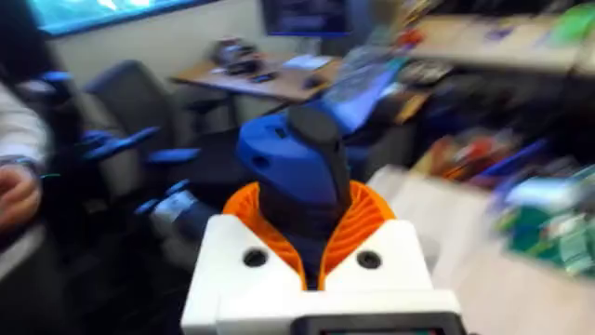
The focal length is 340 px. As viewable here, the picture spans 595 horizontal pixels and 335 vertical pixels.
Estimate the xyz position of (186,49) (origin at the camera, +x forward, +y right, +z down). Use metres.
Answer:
(2.424, -0.821, -0.806)

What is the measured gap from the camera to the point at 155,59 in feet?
7.446

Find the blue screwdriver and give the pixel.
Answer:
[297,163]

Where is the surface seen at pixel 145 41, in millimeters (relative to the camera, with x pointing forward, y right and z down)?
(2204, -1013, -788)

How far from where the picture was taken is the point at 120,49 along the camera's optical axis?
6.874ft

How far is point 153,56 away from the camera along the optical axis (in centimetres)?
225.7

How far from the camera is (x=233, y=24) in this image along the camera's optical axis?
2678 millimetres

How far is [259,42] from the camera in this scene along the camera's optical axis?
9.457ft

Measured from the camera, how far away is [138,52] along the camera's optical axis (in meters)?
2.182

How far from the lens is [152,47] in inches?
88.20

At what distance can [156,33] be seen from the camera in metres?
2.255
